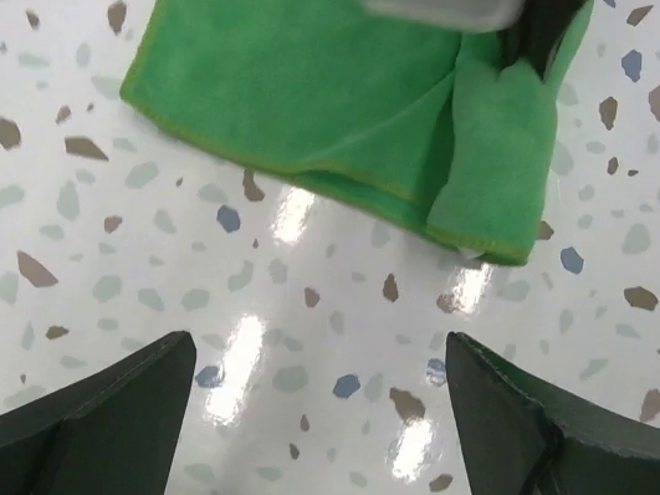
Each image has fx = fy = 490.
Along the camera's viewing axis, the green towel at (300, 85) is 27.6 cm out.
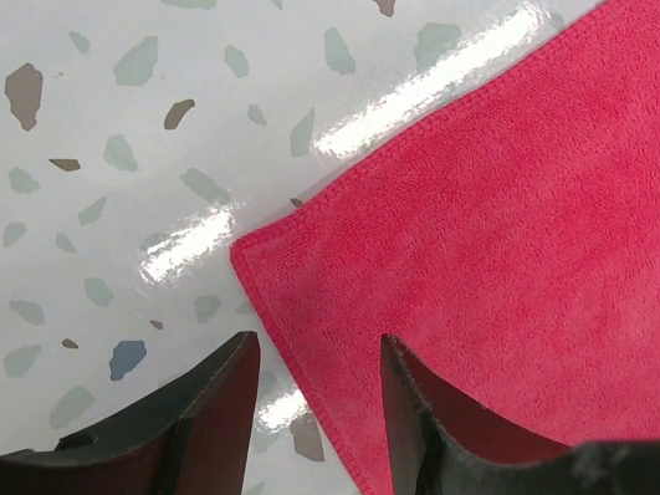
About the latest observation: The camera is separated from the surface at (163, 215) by 18.5 cm.
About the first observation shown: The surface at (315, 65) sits 27.6 cm from the camera.
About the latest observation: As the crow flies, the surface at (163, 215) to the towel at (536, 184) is 14.5 cm.
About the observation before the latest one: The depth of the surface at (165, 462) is 12.3 cm.
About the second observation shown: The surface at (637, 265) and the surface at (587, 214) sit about 3.2 cm from each other.
